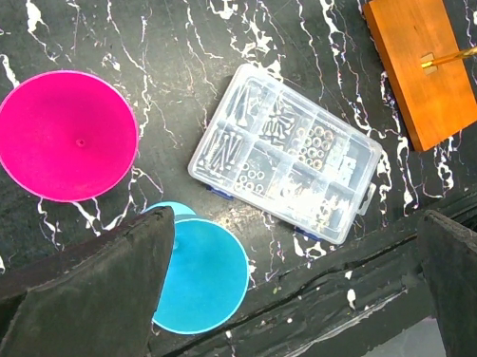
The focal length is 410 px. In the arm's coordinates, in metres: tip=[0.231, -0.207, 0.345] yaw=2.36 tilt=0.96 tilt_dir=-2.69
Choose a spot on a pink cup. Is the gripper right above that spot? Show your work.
Pink cup: pixel (66, 122)
Spot straight below the gripper: (168, 187)
Gap right in the picture ≈ -0.092 m
Gap up in the picture ≈ 0.056 m
Picture right, in the arm's axes = (cos(yaw), sin(yaw)) = (cos(2.36), sin(2.36)) = (-0.710, 0.704)
Picture up, in the arm's axes = (-sin(yaw), cos(yaw)) = (-0.704, -0.710)
Move = gap right × picture right + gap up × picture up = -0.092 × (-0.710, 0.704) + 0.056 × (-0.704, -0.710) = (0.026, -0.105) m
Goal = tip + move = (0.231, -0.207) + (0.026, -0.105) = (0.257, -0.312) m
Distance to move = √(0.026² + (-0.105)²) = 0.108 m
Lined up (within 0.02 m)? 0.108 ≥ 0.02, so no
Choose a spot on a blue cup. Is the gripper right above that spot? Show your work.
Blue cup: pixel (205, 284)
Spot straight below the gripper: (168, 187)
Gap right in the picture ≈ 0.012 m
Gap up in the picture ≈ -0.074 m
Picture right, in the arm's axes = (cos(yaw), sin(yaw)) = (cos(2.36), sin(2.36)) = (-0.710, 0.704)
Picture up, in the arm's axes = (-sin(yaw), cos(yaw)) = (-0.704, -0.710)
Move = gap right × picture right + gap up × picture up = 0.012 × (-0.710, 0.704) + (-0.074) × (-0.704, -0.710) = (0.044, 0.061) m
Goal = tip + move = (0.231, -0.207) + (0.044, 0.061) = (0.275, -0.146) m
Distance to move = √(0.044² + 0.061²) = 0.075 m
Lined up (within 0.02 m)? 0.075 ≥ 0.02, so no
